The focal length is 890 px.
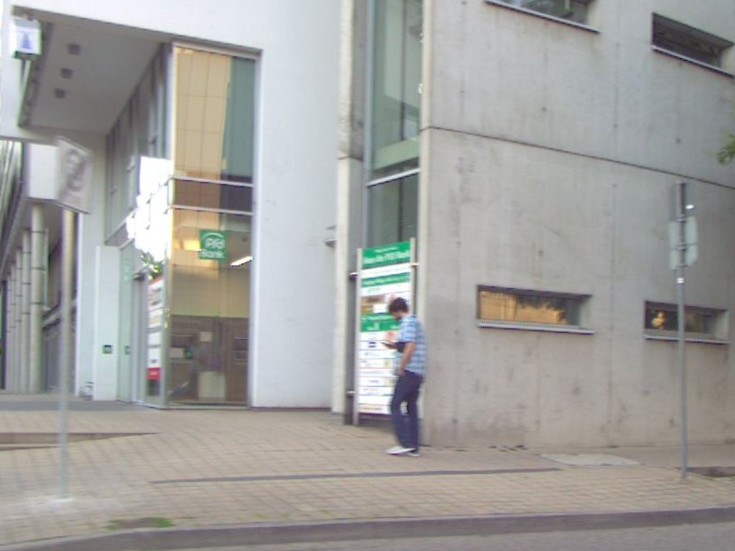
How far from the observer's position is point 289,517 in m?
7.56

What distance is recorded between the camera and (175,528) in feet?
22.5

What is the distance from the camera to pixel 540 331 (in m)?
12.9

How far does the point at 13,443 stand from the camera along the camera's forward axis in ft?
36.7

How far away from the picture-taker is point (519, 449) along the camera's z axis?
12246 mm

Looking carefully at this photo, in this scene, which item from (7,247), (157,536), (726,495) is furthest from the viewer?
(7,247)

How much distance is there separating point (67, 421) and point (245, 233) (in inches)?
299

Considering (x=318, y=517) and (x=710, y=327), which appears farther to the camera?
(x=710, y=327)

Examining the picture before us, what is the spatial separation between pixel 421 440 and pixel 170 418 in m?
4.80

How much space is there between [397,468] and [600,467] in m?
2.76

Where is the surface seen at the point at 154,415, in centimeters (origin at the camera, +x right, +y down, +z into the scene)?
(-347, 220, 1443)

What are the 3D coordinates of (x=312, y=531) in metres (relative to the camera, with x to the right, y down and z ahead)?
(-0.46, 2.04, 7.23)

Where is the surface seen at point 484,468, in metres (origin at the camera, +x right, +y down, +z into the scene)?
(1.40, 2.23, 10.51)

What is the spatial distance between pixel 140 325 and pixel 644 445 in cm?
982

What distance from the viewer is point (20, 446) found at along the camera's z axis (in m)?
11.0

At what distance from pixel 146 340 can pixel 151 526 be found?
1050 cm

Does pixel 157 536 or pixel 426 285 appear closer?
pixel 157 536

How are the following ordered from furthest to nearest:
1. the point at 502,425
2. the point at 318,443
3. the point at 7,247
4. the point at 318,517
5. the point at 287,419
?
the point at 7,247 → the point at 287,419 → the point at 502,425 → the point at 318,443 → the point at 318,517

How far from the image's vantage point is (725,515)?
9075 millimetres

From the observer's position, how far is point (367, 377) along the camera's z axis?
13.1 metres

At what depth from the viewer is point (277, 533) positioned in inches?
281

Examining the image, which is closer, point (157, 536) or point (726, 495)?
point (157, 536)

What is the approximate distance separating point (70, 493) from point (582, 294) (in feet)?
26.3
